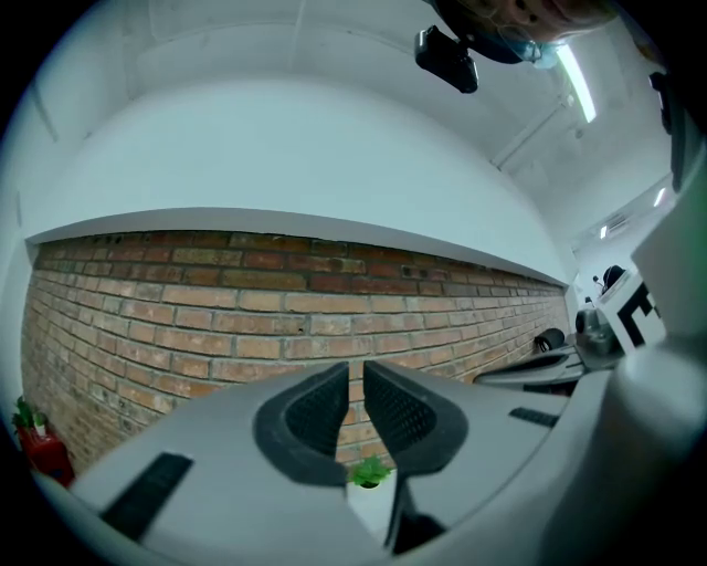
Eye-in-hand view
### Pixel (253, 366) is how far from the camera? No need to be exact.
329 mm.

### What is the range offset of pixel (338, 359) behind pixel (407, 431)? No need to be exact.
329 mm.

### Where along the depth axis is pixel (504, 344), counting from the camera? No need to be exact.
603 mm.

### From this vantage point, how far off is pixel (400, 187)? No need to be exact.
473 mm.

